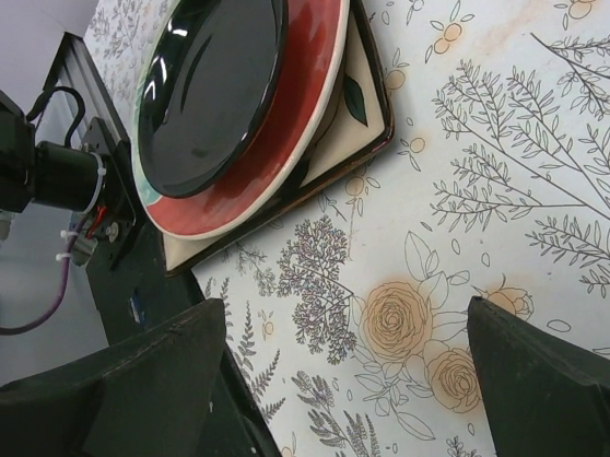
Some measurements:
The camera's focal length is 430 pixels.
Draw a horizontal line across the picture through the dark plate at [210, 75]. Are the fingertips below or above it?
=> In the picture, the fingertips are below the dark plate at [210, 75].
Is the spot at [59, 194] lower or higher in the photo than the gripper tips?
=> The spot at [59, 194] is higher in the photo.
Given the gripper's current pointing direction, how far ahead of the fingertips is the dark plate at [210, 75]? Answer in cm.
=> Depth-wise, along the approach, the dark plate at [210, 75] lies in front of the fingers by 17.6 centimeters.
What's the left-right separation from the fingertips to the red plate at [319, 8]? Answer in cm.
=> The horizontal offset in the image from the tool tip to the red plate at [319, 8] is 1.6 centimeters to the left.
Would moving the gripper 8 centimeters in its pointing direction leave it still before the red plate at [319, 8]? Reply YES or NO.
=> YES.
